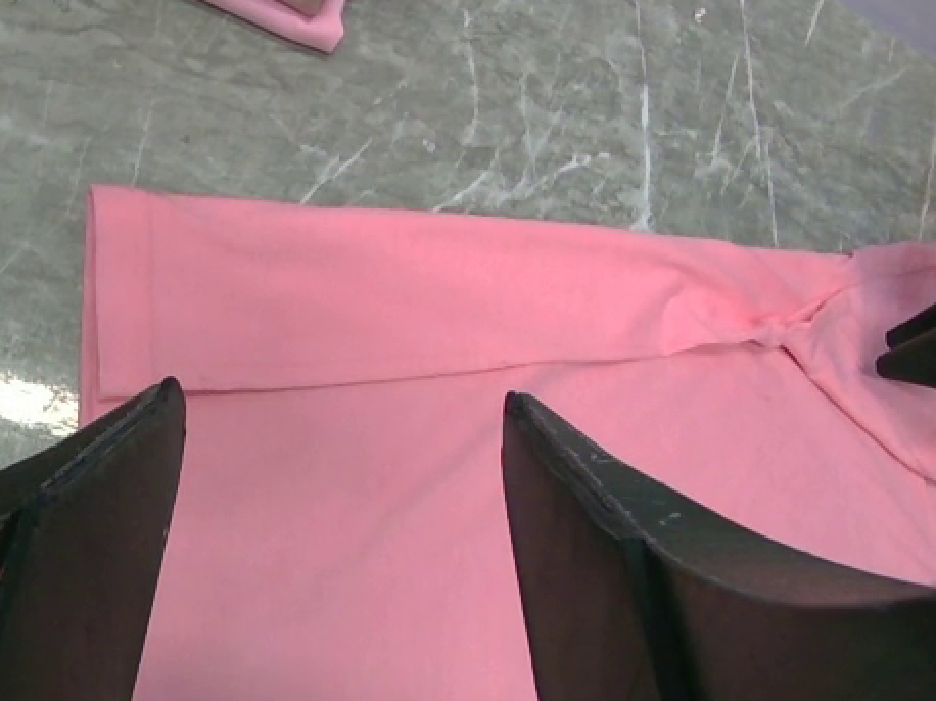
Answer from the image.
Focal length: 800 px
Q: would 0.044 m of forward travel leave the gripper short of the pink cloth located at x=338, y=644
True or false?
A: False
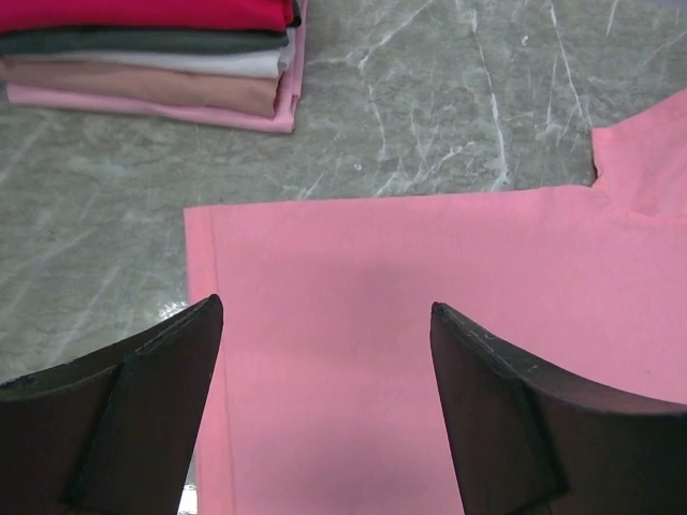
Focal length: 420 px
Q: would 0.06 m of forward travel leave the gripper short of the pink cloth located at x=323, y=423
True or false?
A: False
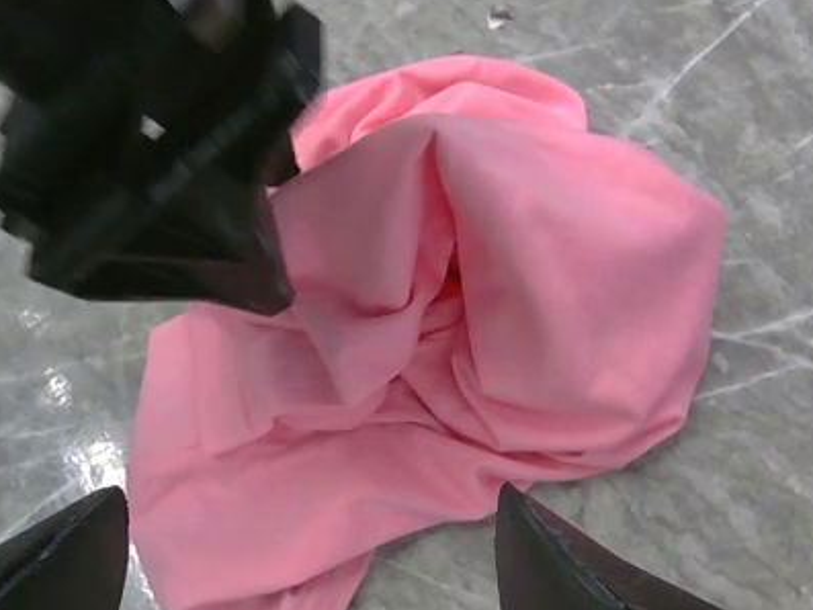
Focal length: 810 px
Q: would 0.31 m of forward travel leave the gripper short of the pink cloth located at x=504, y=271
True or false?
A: False
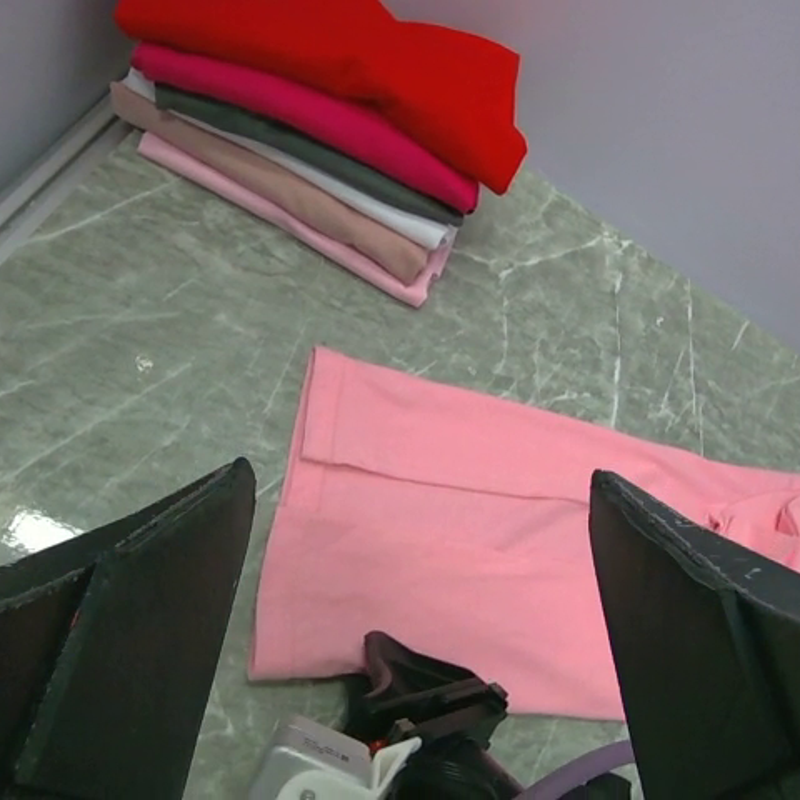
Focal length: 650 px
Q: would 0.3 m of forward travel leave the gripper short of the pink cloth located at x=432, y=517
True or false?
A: False
